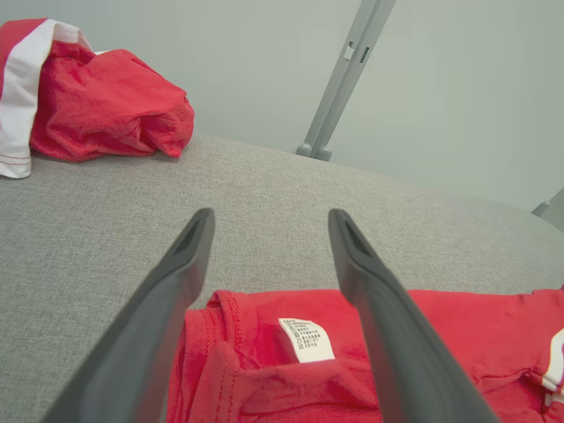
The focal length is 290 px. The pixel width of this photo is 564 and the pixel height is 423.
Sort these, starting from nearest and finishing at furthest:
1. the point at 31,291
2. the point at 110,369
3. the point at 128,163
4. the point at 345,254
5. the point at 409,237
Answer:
the point at 110,369, the point at 345,254, the point at 31,291, the point at 128,163, the point at 409,237

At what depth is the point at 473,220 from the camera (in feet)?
1.45

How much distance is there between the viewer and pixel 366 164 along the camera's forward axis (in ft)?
2.68

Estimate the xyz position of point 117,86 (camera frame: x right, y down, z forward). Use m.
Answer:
(-0.155, -0.118, 0.255)

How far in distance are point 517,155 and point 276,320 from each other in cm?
103.8

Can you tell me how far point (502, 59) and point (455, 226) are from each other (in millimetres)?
534

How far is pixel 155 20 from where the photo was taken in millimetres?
502

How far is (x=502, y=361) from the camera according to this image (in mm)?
222

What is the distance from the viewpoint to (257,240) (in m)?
0.25

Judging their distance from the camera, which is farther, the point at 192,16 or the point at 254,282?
the point at 192,16

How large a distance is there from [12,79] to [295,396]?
0.30 metres

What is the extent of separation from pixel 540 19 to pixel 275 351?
2.874 ft

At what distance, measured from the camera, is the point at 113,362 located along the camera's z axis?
0.06 m

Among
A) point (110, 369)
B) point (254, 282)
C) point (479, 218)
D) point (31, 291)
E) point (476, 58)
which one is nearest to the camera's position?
point (110, 369)

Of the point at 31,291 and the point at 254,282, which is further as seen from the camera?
the point at 254,282

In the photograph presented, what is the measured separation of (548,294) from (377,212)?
0.18m

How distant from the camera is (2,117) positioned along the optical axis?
0.20 m

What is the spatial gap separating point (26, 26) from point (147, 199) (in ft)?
0.57

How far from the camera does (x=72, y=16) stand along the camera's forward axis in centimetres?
46.8

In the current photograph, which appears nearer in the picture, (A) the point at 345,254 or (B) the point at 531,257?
(A) the point at 345,254

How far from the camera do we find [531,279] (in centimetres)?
36.2

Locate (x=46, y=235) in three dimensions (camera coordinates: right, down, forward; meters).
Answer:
(-0.167, 0.017, 0.189)

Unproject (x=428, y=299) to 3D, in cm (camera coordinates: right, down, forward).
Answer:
(12.3, 7.4, 24.9)
